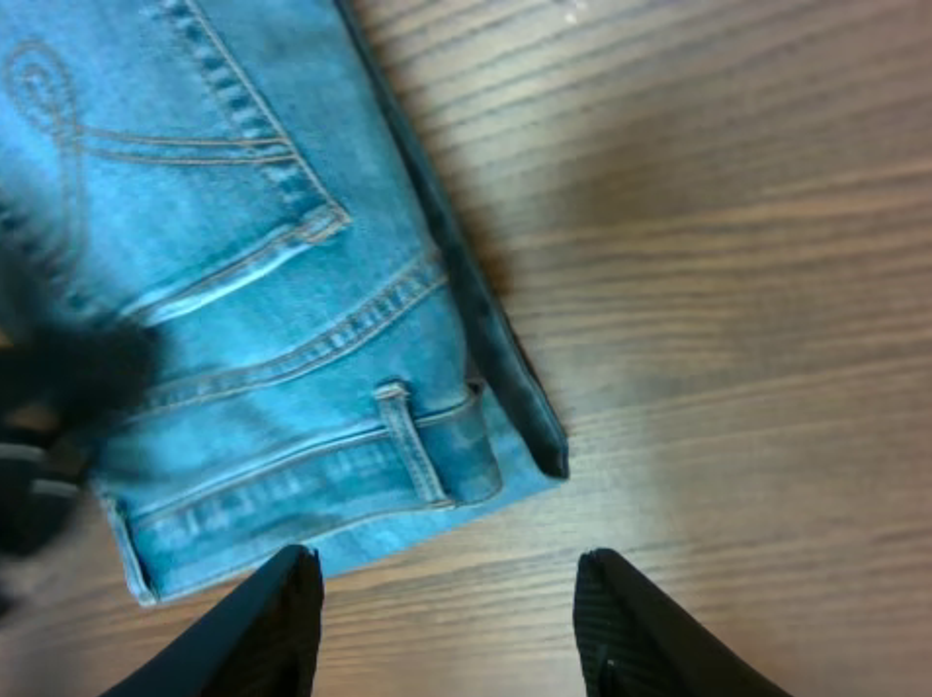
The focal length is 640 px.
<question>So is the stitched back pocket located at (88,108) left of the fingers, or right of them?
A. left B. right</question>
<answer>A</answer>
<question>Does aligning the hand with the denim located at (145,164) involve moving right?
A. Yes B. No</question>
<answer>B</answer>
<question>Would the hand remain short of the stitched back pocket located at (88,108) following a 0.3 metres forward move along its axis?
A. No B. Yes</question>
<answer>A</answer>
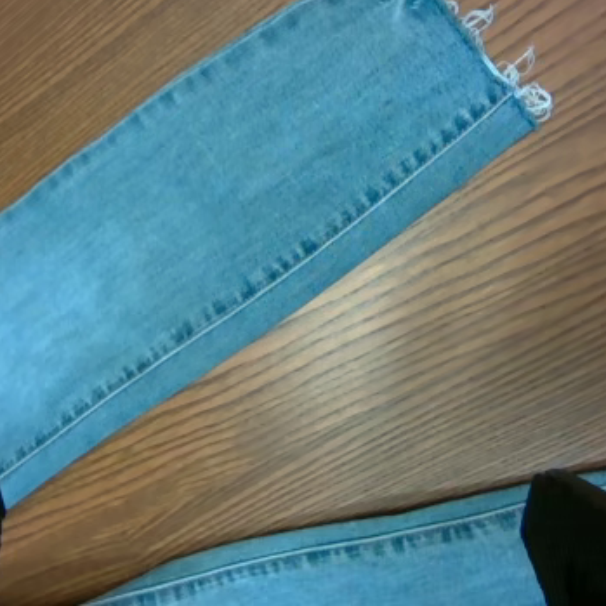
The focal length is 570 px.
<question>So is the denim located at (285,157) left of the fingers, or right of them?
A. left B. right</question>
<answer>B</answer>
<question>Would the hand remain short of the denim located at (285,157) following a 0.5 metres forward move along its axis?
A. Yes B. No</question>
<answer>B</answer>
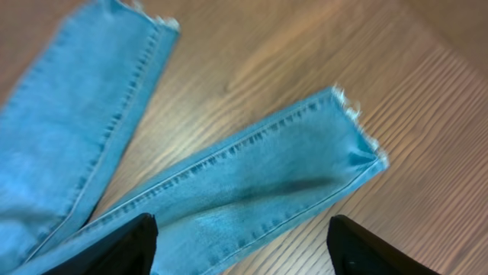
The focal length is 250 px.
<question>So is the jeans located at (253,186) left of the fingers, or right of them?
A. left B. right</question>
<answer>B</answer>
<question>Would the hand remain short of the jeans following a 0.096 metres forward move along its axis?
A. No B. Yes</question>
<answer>B</answer>
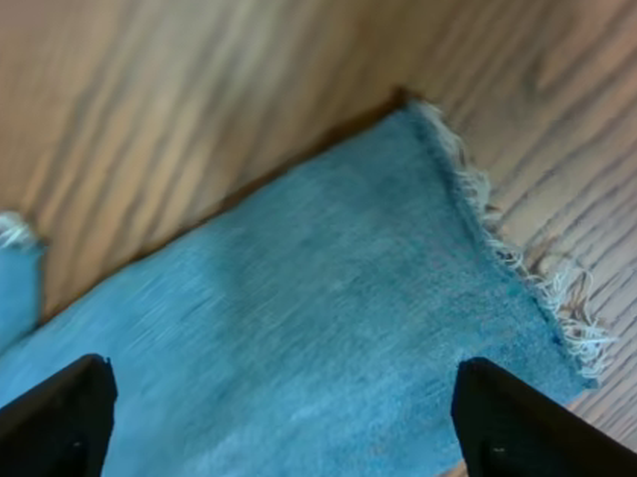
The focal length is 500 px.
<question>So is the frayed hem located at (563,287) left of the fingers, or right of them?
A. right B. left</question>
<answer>A</answer>
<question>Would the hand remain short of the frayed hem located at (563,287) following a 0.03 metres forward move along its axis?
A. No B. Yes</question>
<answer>B</answer>
